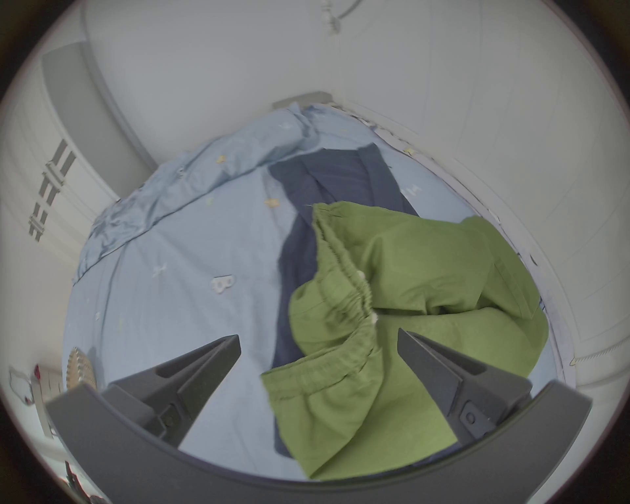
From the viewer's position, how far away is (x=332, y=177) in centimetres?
36.1

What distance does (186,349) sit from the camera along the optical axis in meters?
0.23

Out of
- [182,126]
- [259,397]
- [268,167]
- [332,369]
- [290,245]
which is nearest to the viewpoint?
[332,369]

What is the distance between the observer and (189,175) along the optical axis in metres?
0.45

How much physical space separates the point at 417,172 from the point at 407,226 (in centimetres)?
26.3

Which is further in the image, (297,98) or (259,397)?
(297,98)

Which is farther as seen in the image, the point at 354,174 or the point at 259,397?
the point at 354,174

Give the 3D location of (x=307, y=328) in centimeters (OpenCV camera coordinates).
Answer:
(-0.7, 8.1, 17.2)

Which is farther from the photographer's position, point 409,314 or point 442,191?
point 442,191

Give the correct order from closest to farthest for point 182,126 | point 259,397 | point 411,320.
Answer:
point 411,320, point 259,397, point 182,126

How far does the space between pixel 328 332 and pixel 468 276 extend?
0.16 m

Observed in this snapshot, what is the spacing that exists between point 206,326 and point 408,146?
650 mm

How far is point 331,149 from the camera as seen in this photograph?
1.461 feet

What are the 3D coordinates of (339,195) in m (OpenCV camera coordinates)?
(0.050, -0.114, 0.327)

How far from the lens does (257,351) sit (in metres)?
0.22

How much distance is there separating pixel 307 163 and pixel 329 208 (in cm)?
20.1

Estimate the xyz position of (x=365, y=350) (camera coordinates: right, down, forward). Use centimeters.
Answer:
(4.2, 8.1, 12.5)

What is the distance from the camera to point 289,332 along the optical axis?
0.22 m

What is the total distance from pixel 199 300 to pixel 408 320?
0.33 m

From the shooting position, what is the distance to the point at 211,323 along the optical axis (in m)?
0.25

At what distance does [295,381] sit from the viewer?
0.13 meters

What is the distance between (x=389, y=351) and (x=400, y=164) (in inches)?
16.59

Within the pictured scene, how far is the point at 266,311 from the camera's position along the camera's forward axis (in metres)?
0.25
